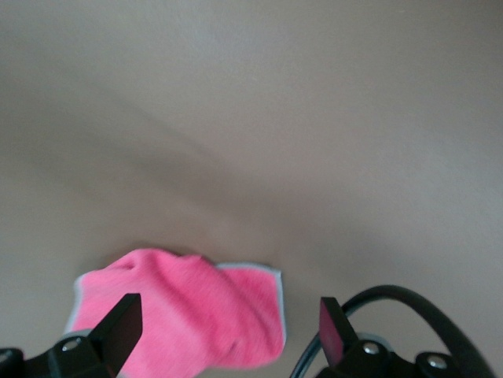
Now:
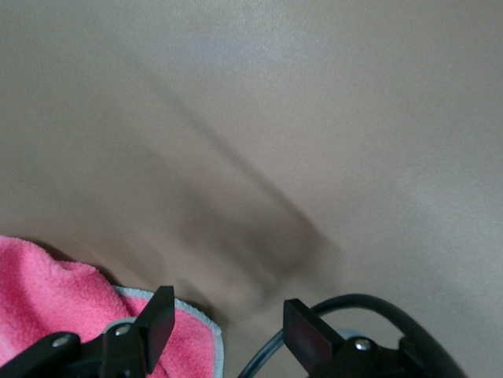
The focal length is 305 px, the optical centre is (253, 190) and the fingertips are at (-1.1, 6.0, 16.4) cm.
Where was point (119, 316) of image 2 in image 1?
[219, 279]
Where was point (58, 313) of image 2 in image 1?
[187, 283]
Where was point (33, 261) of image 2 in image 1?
[166, 259]
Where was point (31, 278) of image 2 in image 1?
[167, 268]
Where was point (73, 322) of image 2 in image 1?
[196, 288]
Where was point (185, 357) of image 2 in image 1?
[261, 295]
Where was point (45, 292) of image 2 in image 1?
[177, 274]
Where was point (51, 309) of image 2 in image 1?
[183, 282]
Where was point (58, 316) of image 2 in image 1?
[187, 285]
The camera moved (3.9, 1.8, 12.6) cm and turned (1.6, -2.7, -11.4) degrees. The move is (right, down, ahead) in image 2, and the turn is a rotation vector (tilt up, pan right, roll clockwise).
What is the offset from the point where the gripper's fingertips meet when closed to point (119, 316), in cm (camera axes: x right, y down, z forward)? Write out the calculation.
Same point in image 1: (219, 279)
Lens distortion: small
With the camera's turn undone = (219, 279) rotated by (-1.6, 2.7, 11.4) degrees = (215, 281)
Shift in x = 215 - 119 = 96 px
Pixels from centre = 215 - 253 = -38 px
Depth = (focal length · move right - pixels from centre · move ahead) / shift = (305 · 3.9 - (-38) · 12.6) / 96 = (1189.5 - (-478.8)) / 96 = 1668.3 / 96 = 17.4 cm
Right of the camera = (x - centre x) · depth / focal length = (119 - 253) · 17.4 / 305 = -7.6 cm
Down from the camera = (y - centre y) · depth / focal length = (316 - 190) · 17.4 / 305 = 7.2 cm
Offset = (right, down, depth) - fingertips = (-7.6, 7.2, 17.4) - (-1.1, 6.0, 16.4) = (-6.5, 1.2, 1.0) cm
Between the fingers? no
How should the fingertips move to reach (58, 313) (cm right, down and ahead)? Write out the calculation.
Same point in image 1: (187, 283)
Lens distortion: small
With the camera's turn undone = (187, 283) rotated by (-1.6, 2.7, 11.4) degrees = (184, 278)
Shift in x = 184 - 58 = 126 px
Pixels from centre = 184 - 253 = -69 px
Depth = (focal length · move right - pixels from centre · move ahead) / shift = (305 · 3.9 - (-69) · 12.6) / 126 = (1189.5 - (-869.4)) / 126 = 2058.9 / 126 = 16.3 cm
Right of the camera ≈ -10.6 cm
Down from the camera ≈ 6.6 cm
Offset = (right, down, depth) - fingertips = (-10.6, 6.6, 16.3) - (-1.1, 6.0, 16.4) = (-9.5, 0.6, -0.1) cm
Between the fingers? no
